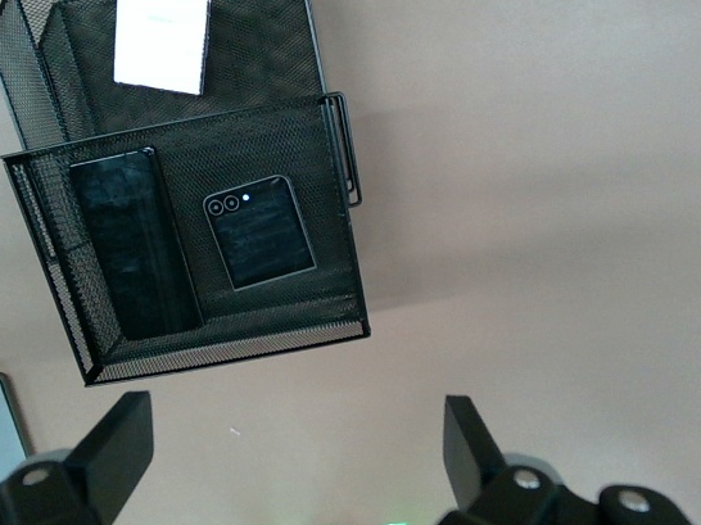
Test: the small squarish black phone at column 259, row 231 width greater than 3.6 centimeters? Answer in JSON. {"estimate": true}
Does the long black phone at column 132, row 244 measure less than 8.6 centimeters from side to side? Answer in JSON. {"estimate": true}
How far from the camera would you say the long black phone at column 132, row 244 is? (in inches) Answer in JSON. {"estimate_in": 15.8}
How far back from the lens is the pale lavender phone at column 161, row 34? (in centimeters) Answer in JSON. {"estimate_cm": 41.5}
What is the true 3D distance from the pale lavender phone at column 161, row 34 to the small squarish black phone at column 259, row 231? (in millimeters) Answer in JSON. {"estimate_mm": 187}
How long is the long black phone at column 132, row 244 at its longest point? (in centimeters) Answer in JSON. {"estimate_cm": 15.3}
